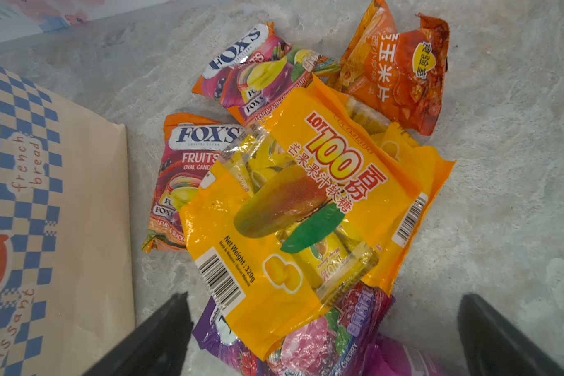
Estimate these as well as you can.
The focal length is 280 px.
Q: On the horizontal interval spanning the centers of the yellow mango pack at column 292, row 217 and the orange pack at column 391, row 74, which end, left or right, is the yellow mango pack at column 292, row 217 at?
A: Left.
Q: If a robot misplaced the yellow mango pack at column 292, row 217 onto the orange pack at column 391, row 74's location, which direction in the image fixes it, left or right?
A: Left.
